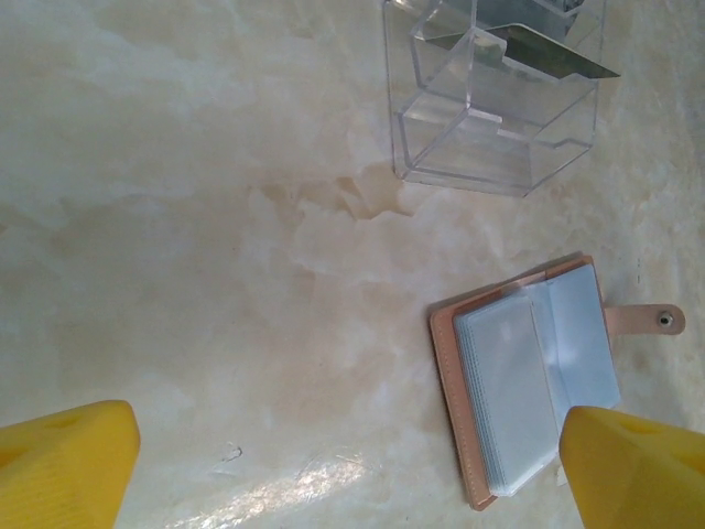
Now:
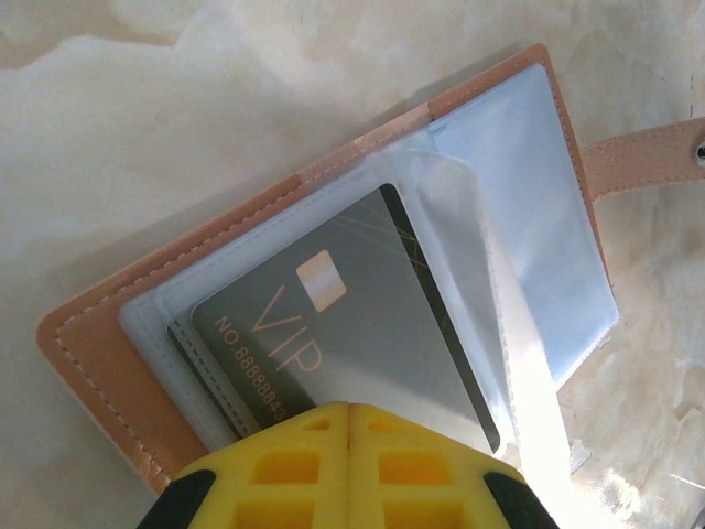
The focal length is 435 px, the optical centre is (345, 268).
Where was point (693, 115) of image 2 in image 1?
[640, 282]
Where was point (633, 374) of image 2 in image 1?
hidden
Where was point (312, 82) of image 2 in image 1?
[454, 236]
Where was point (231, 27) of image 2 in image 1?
[430, 211]
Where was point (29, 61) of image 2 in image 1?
[372, 217]
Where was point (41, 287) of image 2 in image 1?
[360, 298]
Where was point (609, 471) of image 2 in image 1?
hidden
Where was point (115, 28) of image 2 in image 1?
[396, 208]
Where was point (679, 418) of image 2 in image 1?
hidden
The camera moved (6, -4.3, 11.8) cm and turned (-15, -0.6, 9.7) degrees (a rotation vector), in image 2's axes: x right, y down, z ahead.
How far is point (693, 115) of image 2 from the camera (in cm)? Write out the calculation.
Match in image 1: (640, 282)
Lens distortion: small
Corrected for the turn = (640, 282) rotated by (15, 0.6, -9.7) degrees = (647, 113)
Disparity in x = 647 - 693 = -46 px
Pixels from centre = 647 - 345 = 302 px
Depth = (focal length * move right - pixels from centre * move ahead) / disparity = (435 * 6 - 302 * 11.8) / (-46) = (2610 - 3563.6) / (-46) = -953.6 / (-46) = 20.7 cm
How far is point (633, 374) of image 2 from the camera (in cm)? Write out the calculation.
Match in image 1: hidden, so can't triangulate
Estimated depth: about 19.2 cm
